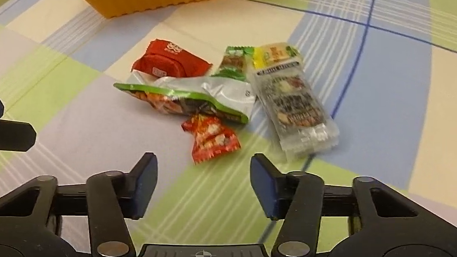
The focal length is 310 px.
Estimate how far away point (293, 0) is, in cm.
34.7
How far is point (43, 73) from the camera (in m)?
0.333
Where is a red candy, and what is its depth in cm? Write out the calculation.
Pixel: (163, 58)
Edge pixels: (145, 53), (206, 72)
Span in pixels = sqrt((206 - 145)^2 + (72 - 53)^2) = 64 px
Actual span ≈ 5.8 cm
Distance from the camera = focal length * actual span / span in pixels = 310 * 5.8 / 64 = 28.1 cm
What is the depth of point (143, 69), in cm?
28.0
